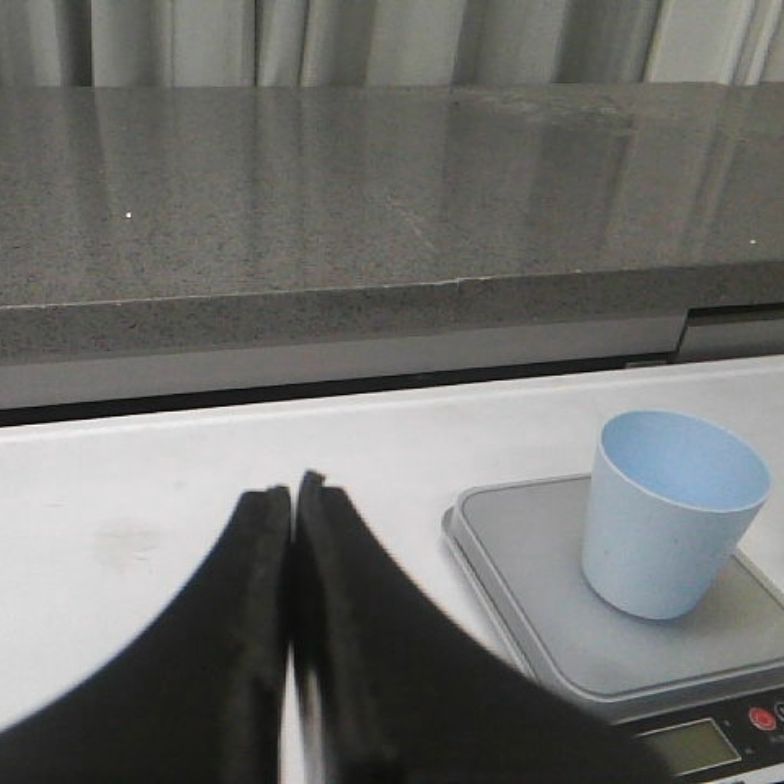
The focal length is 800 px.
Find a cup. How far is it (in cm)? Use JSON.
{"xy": [670, 512], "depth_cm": 34.8}
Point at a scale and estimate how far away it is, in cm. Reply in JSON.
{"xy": [534, 572], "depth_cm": 42.0}
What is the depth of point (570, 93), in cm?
112.7
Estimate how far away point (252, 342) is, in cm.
57.3
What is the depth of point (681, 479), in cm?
39.8
